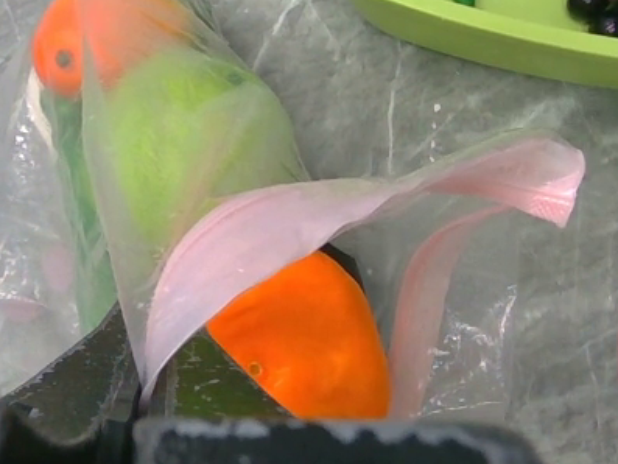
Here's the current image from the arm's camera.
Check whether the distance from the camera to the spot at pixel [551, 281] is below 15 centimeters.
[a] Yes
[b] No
b
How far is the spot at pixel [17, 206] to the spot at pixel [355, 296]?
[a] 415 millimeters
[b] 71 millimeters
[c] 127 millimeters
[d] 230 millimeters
d
